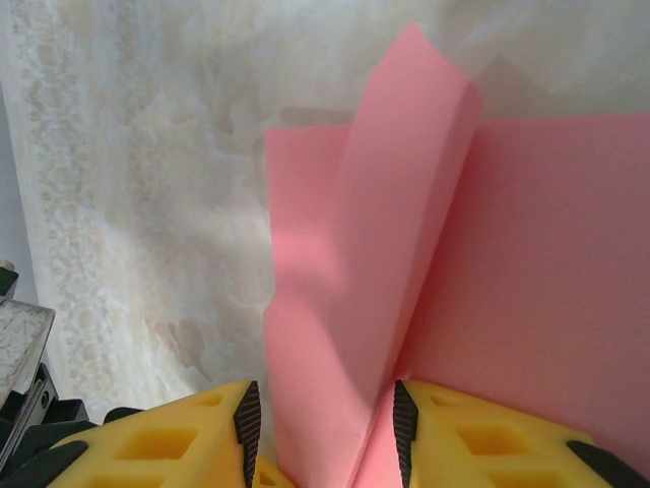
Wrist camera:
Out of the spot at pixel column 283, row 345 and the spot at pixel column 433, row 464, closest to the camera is the spot at pixel column 433, row 464.
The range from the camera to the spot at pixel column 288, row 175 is 12 cm.
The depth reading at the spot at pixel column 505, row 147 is 7 cm.
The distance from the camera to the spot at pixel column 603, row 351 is 7 cm.
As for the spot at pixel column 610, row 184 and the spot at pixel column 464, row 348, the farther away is the spot at pixel column 464, row 348.
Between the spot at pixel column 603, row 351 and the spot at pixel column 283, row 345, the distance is 9 cm.
